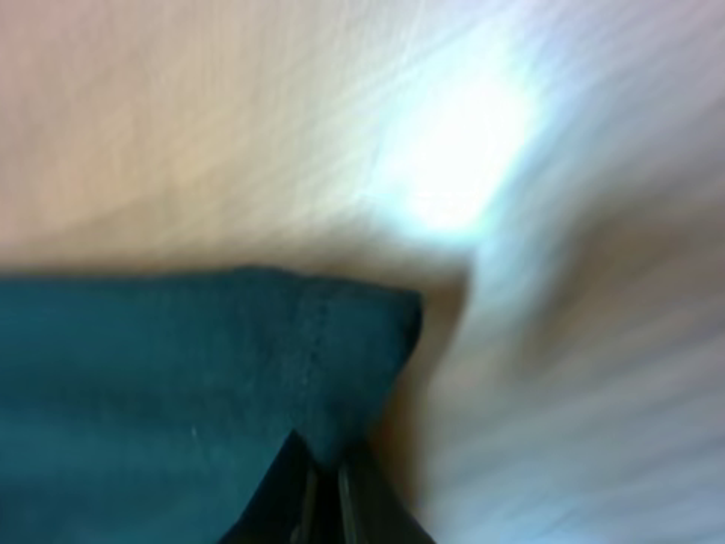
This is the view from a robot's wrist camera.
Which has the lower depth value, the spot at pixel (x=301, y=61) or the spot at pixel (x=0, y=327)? The spot at pixel (x=301, y=61)
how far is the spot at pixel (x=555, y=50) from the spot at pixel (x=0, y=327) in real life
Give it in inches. About 8.5 in
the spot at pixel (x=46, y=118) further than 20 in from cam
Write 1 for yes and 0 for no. 0
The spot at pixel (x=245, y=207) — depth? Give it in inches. About 5.8 in
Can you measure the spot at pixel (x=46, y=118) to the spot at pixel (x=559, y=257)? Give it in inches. About 7.0 in
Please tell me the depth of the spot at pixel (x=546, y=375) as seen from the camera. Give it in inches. About 4.9 in
